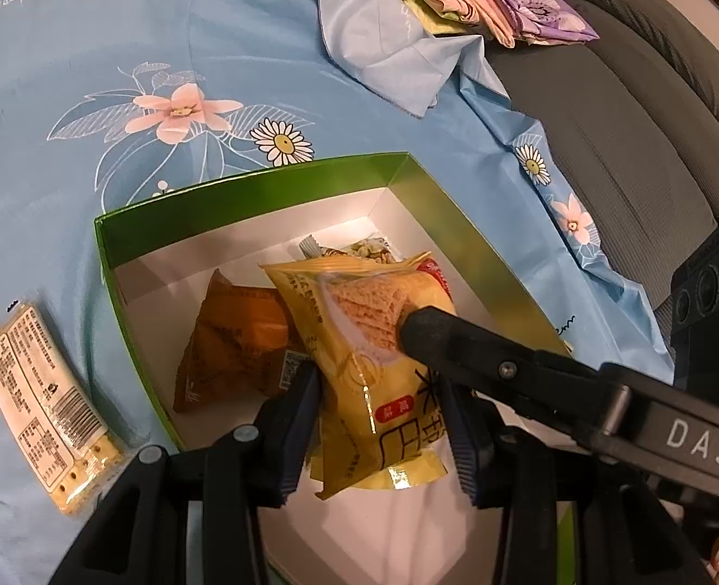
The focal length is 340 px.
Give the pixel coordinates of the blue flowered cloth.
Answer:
[111,40]

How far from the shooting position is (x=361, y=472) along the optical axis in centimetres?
10.3

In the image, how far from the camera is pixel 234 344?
130mm

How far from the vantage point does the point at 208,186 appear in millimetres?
134

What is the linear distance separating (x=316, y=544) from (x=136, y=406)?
0.373 ft

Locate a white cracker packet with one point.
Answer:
(46, 404)

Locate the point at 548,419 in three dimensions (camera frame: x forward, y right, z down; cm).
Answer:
(6.7, 4.5, 3.1)

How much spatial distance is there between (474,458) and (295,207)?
0.169 m

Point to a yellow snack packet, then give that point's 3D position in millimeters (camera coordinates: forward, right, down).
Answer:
[377,367], at (102, 6, 23)

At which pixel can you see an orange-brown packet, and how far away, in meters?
(236, 344), 0.130 meters

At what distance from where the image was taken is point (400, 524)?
155 millimetres

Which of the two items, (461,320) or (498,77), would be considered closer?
(461,320)

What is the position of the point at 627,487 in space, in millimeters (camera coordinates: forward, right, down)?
(50, 63, 48)

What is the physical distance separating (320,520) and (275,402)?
9.8 cm

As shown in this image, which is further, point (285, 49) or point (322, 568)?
point (285, 49)

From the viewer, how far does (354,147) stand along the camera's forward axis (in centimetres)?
32.1

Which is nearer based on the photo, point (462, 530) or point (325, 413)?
point (325, 413)

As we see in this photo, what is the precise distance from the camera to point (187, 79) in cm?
25.8

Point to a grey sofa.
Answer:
(643, 110)

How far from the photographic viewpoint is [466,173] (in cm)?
41.8

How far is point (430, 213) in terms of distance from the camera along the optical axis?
0.736 ft

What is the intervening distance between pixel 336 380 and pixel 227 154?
0.215 meters

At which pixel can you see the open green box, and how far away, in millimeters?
(252, 203), 166 millimeters
